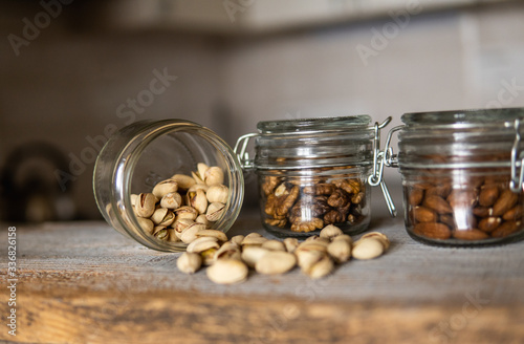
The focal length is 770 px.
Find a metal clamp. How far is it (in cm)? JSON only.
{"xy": [379, 167], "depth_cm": 46.7}
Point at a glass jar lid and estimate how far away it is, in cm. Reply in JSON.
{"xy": [314, 143], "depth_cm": 46.1}
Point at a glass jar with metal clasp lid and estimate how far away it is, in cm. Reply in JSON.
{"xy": [317, 172], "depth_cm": 45.8}
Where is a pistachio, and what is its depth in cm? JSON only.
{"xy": [227, 272], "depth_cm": 38.4}
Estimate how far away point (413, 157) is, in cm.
43.2
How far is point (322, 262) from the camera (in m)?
0.39
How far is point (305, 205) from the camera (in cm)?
45.6
